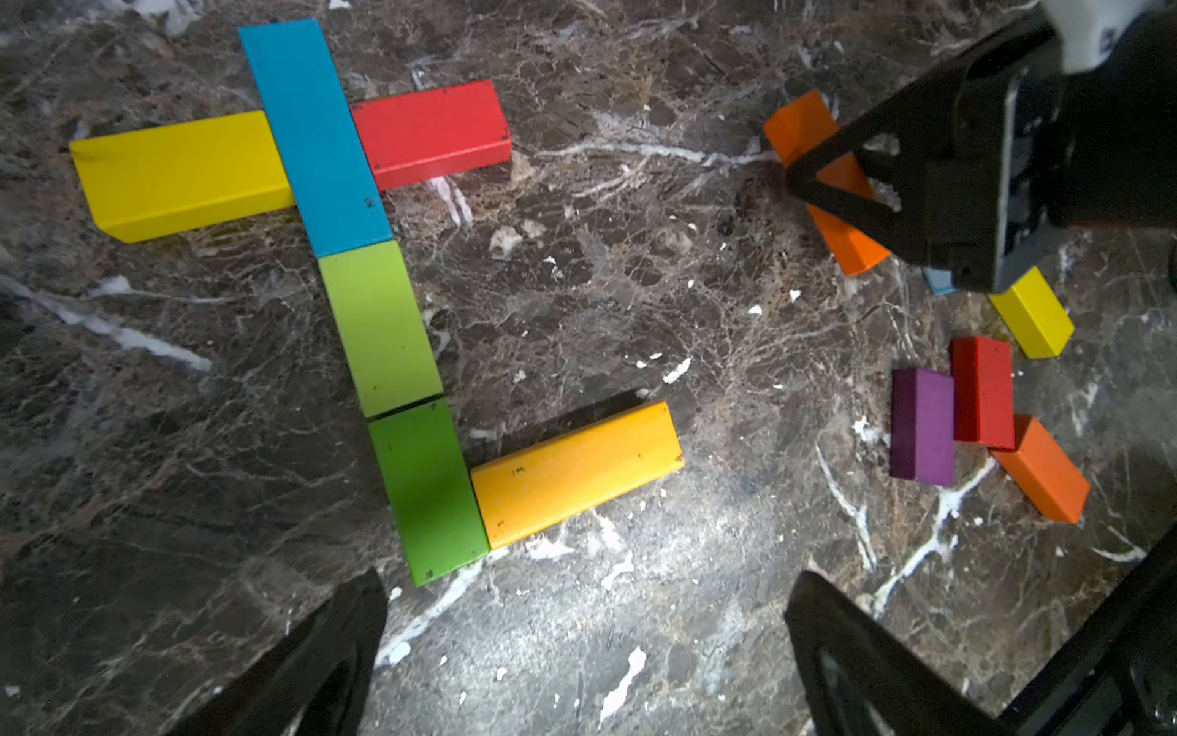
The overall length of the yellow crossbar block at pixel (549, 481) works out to 3 inches.
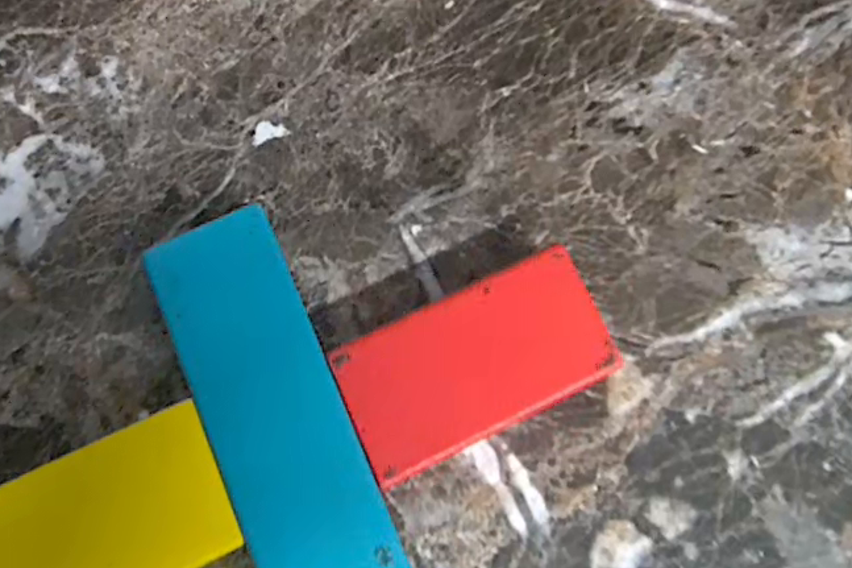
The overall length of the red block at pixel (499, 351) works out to 2 inches.
